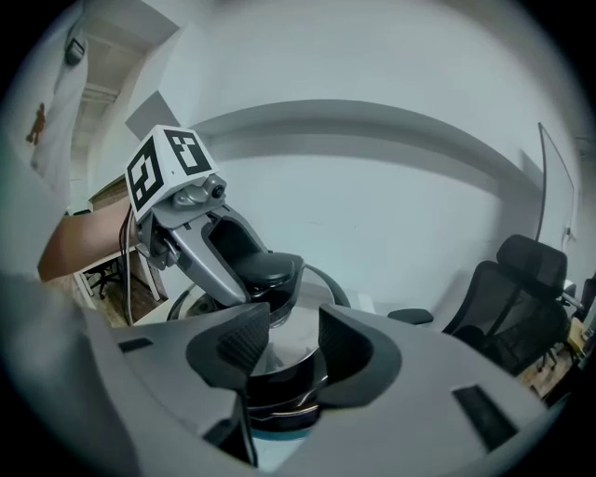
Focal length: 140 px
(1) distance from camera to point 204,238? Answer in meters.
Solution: 0.118 meters
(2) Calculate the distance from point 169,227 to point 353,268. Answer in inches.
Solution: 25.5 inches
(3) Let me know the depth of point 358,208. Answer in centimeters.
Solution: 54.1 centimeters
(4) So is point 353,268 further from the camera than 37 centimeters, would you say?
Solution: yes
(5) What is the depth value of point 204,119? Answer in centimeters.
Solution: 39.2 centimeters
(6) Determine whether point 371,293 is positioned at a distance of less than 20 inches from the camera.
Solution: no
